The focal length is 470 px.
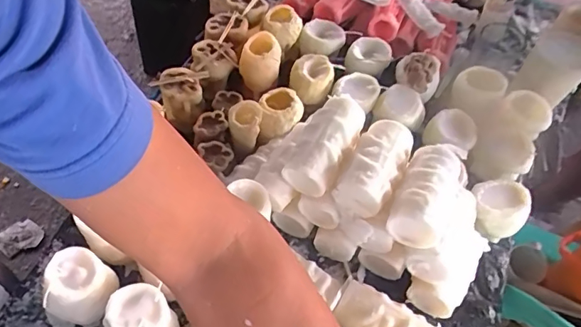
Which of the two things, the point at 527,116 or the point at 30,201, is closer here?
the point at 527,116

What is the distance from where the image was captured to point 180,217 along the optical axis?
10.77 inches

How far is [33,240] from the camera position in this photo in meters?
1.265

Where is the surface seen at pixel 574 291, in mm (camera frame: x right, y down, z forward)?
(486, 223, 868)

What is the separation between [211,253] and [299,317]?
0.069 meters

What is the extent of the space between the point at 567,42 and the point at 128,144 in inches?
34.63

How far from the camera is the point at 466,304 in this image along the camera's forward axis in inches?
25.02

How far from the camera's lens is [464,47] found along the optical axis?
972mm

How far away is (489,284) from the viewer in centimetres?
66.4

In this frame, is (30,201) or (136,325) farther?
(30,201)

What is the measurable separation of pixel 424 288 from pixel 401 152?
172 millimetres

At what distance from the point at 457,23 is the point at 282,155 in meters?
0.531

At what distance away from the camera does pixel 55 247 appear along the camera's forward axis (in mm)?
604

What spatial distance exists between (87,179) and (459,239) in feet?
1.599

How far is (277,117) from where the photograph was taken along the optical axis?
2.247ft

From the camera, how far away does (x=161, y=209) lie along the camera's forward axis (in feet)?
0.878

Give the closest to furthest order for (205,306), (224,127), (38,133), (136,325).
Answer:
(38,133), (205,306), (136,325), (224,127)

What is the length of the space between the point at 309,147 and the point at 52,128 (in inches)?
14.76

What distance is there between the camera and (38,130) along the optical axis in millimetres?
209

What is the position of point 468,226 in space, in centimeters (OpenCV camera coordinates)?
(22.2, 8.1, 62.4)

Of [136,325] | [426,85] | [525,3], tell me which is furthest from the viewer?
[525,3]

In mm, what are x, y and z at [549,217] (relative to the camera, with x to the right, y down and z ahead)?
(718, 154, 1410)

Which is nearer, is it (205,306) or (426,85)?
(205,306)
